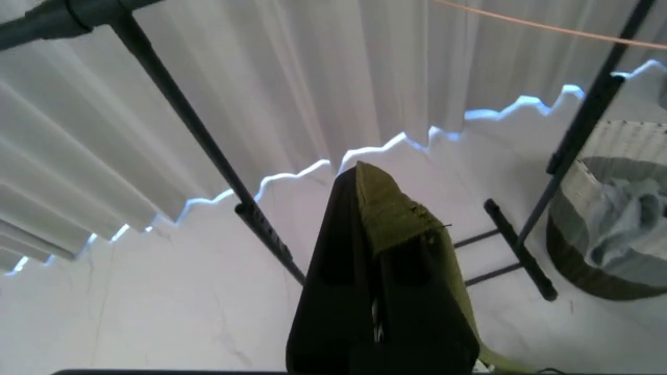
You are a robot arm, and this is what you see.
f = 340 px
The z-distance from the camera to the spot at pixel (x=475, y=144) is 4.9 ft.
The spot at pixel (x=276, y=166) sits 5.1 ft from the camera.
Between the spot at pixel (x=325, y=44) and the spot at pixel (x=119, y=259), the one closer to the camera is the spot at pixel (x=325, y=44).
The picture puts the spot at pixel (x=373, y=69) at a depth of 4.0 ft.
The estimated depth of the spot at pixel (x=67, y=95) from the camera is 3.4 ft.
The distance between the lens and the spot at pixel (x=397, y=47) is 3.9 ft.
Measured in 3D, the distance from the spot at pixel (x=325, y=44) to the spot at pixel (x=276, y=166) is 2.0 ft.
